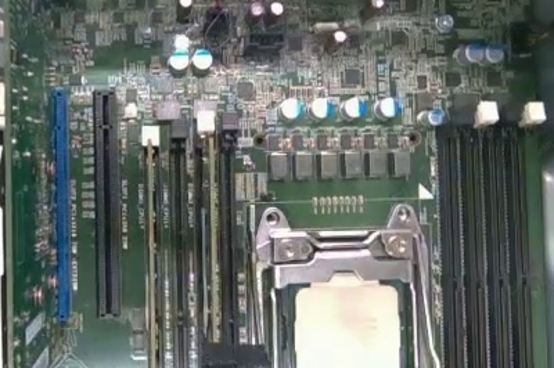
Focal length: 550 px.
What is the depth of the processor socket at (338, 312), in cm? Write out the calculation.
Physical size ≈ 7.0 cm
Endpoints: (263, 314), (430, 310)
Apparent size = √((430 − 263)² + (314 − 310)²) = 167 px
Distance = focal length × physical size ÷ apparent size = 550 × 7.0 ÷ 167 = 23.1 cm
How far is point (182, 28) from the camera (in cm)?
22.8
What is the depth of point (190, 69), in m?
0.23
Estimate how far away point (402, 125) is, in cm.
23.2
